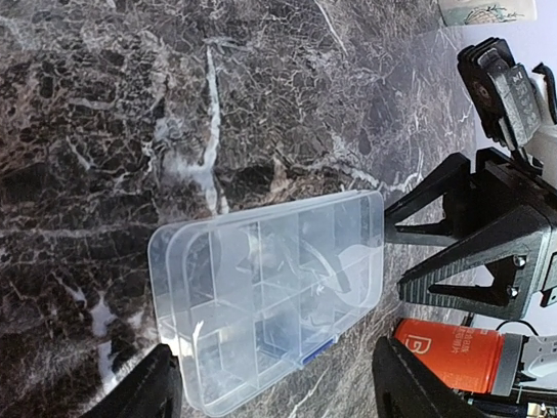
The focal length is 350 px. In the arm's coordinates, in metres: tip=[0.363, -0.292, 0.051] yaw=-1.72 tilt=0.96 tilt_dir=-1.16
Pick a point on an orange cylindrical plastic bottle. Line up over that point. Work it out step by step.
Orange cylindrical plastic bottle: at (460, 353)
Where the gripper would land: (198, 327)
Error right in the image ≈ 0.186 m
Error up in the image ≈ -0.081 m
Image right, in the arm's axes = (cos(yaw), sin(yaw)) = (cos(-1.72), sin(-1.72)) = (-0.149, -0.989)
Image up, in the arm's axes = (-sin(yaw), cos(yaw)) = (0.989, -0.149)
Move = error right × image right + error up × image up = 0.186 × (-0.149, -0.989) + (-0.081) × (0.989, -0.149) = (-0.108, -0.172) m
Target = tip + move = (0.363, -0.292) + (-0.108, -0.172) = (0.255, -0.464) m
Length of the move = √((-0.108)² + (-0.172)²) = 0.203 m
Lined up already (within 0.02 m)? 0.203 ≥ 0.02, so no
